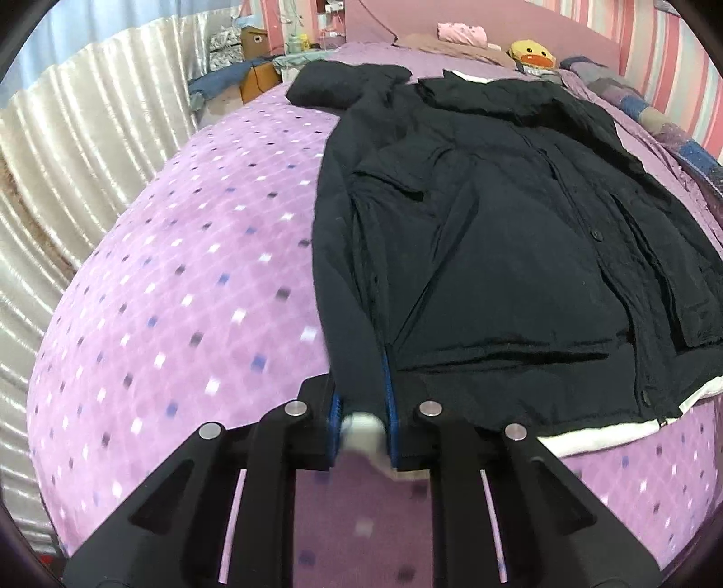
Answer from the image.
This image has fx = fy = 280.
Q1. Say how far the spot at (300, 57) is from the spot at (278, 316). Answer in centimetres. Answer in JSON.
A1. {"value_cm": 210.7}

Q2. Could you estimate how much farther the spot at (555, 168) is from the camera than the spot at (278, 316)? Answer in centimetres. Answer in JSON.
A2. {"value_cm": 5.7}

Q3. How long would a straight line from the spot at (166, 148) to the spot at (139, 388) be? Answer in centimetres. Answer in JSON.
A3. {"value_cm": 152.9}

